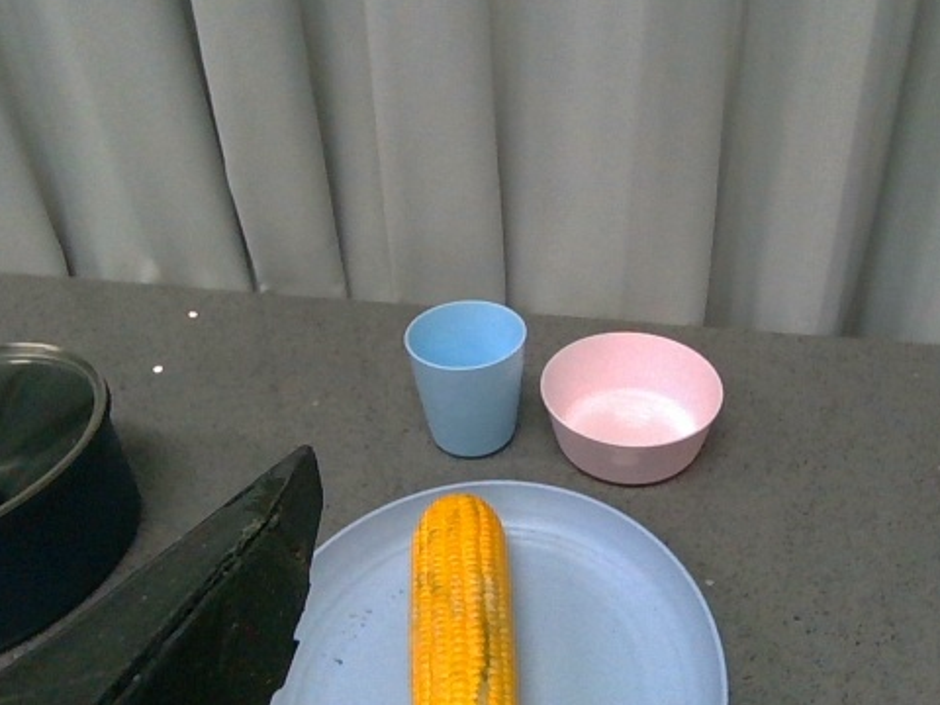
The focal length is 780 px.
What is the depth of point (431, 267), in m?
0.662
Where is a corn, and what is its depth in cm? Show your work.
Position in the image: (463, 584)
Edges: (412, 622), (512, 622)
Size in the image = 512 - 412 = 100 px
Real size ≈ 4.6 cm
Distance = focal length · real size / size in the image = 780 · 4.6 / 100 = 35.9 cm
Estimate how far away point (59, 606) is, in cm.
40.8
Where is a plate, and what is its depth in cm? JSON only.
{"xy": [619, 643], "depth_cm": 39.1}
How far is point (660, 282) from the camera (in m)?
0.646
